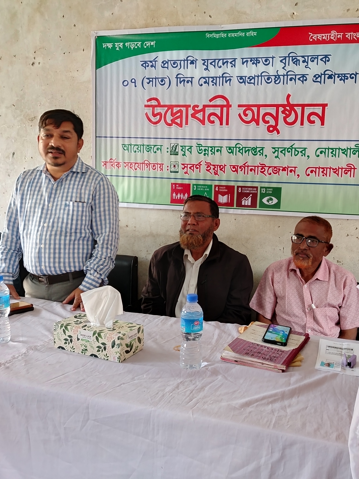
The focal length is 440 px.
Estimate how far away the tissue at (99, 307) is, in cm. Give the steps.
Opposite edges: (97, 287), (110, 328)
Real size ≈ 13.0 cm
Size in pixels = √((110 − 97)² + (328 − 287)²) = 43 px
Depth = focal length × real size ÷ size in pixels = 440 × 13.0 ÷ 43 = 133.0 cm
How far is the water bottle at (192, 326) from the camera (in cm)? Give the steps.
Opposite edges: (192, 293), (191, 369)
Real size ≈ 21.8 cm
Size in pixels = √((192 − 191)² + (369 − 293)²) = 76 px
Depth = focal length × real size ÷ size in pixels = 440 × 21.8 ÷ 76 = 126.2 cm
